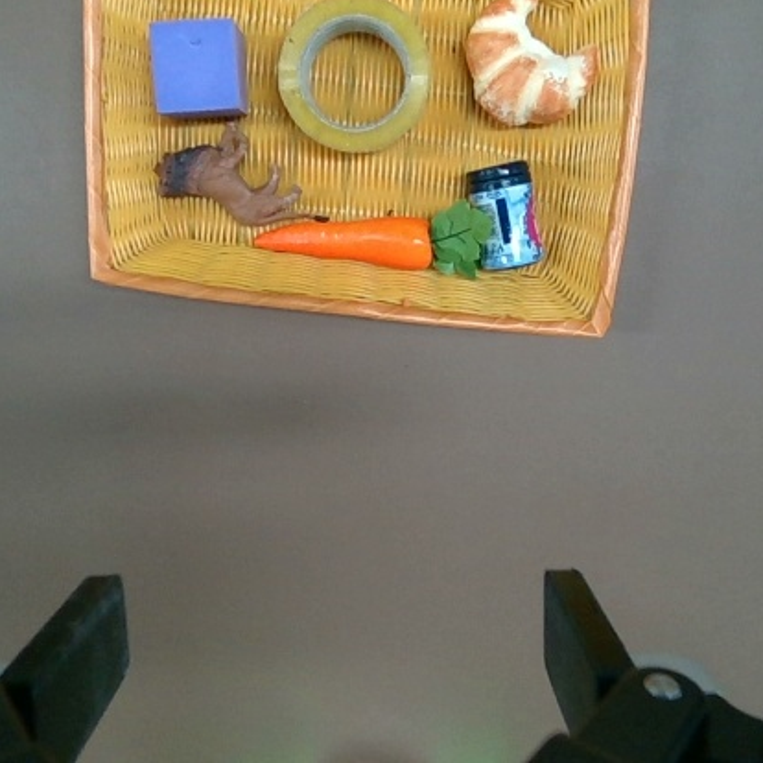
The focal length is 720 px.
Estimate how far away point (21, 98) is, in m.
0.57
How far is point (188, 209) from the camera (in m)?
0.58
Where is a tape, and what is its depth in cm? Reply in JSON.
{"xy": [345, 15], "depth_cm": 51.5}
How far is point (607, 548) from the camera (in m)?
0.64
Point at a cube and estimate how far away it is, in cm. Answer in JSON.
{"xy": [198, 54], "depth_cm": 50.4}
